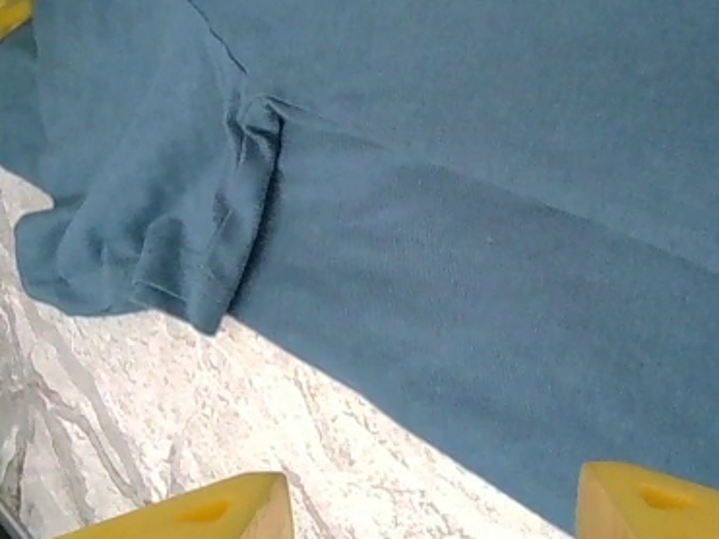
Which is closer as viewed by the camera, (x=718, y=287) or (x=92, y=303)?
(x=718, y=287)

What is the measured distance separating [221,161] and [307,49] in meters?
0.060

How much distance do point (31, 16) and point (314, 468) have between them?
27.5 centimetres

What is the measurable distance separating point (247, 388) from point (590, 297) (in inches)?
5.81

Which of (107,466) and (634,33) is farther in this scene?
(107,466)

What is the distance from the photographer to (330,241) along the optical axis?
0.863 ft

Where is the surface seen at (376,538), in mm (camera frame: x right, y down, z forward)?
(6, 88, 254)

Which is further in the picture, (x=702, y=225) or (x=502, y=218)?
(x=502, y=218)

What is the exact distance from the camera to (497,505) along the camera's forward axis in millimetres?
222

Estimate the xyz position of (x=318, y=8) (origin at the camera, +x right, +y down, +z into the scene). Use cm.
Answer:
(-1.4, -9.2, 26.2)

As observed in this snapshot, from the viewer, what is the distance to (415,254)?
238 mm

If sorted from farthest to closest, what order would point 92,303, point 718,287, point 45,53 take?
point 45,53 → point 92,303 → point 718,287

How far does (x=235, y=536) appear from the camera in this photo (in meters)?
0.077

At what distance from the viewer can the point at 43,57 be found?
0.391m

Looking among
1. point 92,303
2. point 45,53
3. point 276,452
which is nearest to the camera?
point 276,452

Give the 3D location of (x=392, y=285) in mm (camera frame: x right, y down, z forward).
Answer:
(11, 5, 245)

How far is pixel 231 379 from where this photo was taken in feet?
0.993

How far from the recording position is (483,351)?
222mm

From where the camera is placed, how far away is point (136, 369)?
0.347m

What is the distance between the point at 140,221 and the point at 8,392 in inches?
6.44

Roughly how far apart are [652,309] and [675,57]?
0.208ft

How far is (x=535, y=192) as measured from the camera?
0.208m
